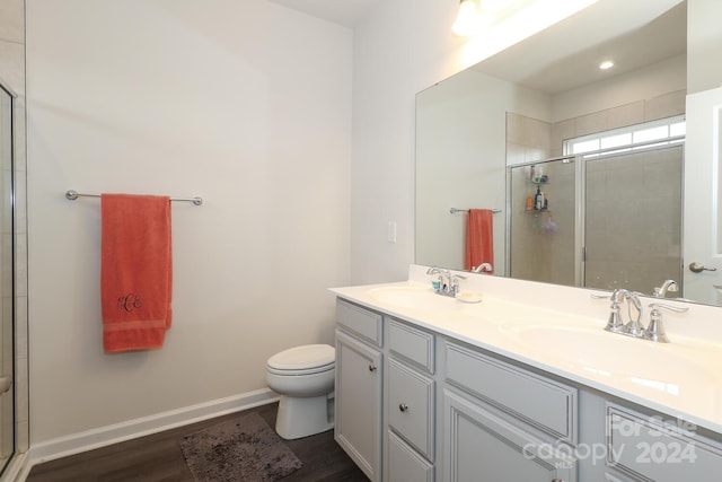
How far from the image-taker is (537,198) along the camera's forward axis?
141cm

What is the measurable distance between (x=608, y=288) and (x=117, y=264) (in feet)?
7.38

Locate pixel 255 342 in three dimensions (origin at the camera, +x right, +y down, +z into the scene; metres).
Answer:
(-0.71, 0.69, 2.28)

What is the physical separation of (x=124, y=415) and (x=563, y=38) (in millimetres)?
2822

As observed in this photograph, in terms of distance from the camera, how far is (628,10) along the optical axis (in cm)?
114

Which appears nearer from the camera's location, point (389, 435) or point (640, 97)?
point (640, 97)

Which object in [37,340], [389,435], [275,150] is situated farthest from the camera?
[275,150]

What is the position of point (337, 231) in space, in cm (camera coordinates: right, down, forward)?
(-18, -7, 258)

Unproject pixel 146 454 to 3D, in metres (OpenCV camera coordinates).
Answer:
(-1.12, 1.11, 1.76)

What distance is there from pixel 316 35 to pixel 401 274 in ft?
5.97

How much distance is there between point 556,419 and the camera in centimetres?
78

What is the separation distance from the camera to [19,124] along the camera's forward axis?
167 cm

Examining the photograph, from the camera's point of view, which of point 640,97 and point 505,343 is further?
point 640,97

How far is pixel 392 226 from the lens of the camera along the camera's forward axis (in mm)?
2203

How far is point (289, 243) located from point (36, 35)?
169cm

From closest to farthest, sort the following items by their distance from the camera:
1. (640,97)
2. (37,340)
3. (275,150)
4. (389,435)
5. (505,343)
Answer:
(505,343) < (640,97) < (389,435) < (37,340) < (275,150)

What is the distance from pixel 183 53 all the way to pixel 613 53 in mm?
2176

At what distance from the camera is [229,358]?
219 centimetres

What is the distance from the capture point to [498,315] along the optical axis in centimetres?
127

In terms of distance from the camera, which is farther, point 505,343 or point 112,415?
point 112,415

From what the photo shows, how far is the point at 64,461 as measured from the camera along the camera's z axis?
5.62 ft

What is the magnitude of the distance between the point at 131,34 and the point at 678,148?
2.57 metres

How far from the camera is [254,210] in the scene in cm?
226
